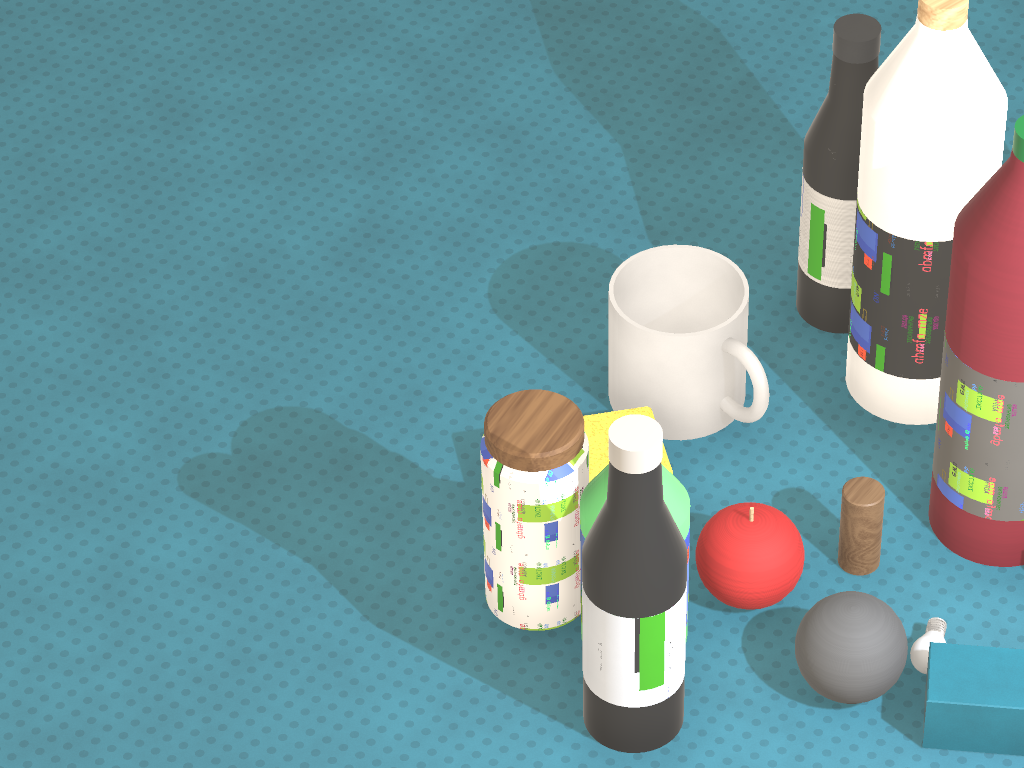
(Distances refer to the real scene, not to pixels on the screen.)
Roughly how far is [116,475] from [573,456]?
0.351m

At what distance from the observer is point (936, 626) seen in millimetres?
2041

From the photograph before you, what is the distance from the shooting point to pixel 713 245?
2.334m

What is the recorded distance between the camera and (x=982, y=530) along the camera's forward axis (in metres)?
2.084

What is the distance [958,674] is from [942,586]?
11.9cm

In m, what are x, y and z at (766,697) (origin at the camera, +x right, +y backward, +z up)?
(0.152, -2.024, -0.188)

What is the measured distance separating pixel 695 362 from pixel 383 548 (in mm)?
230

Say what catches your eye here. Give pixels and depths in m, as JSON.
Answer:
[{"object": "cylinder", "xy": [861, 525], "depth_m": 2.067}, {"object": "ball", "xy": [851, 647], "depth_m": 1.974}]

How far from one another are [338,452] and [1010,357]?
0.457m

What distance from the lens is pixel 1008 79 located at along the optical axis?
2466mm

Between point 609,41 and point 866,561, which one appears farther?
point 609,41

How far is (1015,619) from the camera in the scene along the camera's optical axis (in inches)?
81.40

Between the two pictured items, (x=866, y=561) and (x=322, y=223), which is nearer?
(x=866, y=561)

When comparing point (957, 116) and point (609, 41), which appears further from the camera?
point (609, 41)

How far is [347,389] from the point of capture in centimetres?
223.3

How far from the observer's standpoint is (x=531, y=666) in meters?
2.047

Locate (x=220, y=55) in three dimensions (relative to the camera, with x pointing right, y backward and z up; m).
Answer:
(-0.216, -2.505, 0.243)

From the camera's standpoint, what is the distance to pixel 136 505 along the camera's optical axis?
84.88 inches
